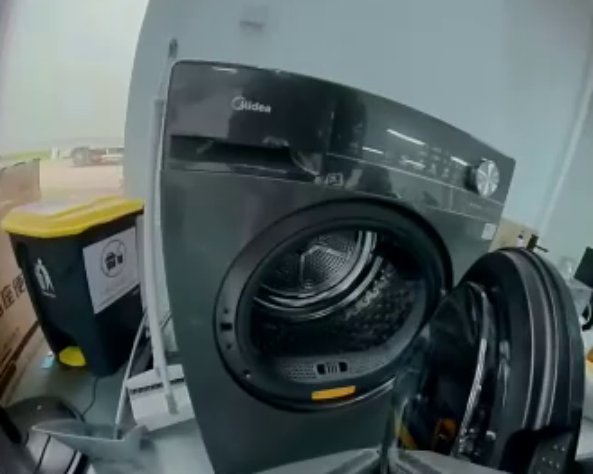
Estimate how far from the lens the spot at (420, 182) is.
422 mm
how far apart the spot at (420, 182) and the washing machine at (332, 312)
355 mm
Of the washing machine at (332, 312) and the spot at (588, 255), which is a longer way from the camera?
the spot at (588, 255)
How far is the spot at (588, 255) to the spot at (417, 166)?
2946 mm
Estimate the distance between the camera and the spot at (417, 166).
414 mm
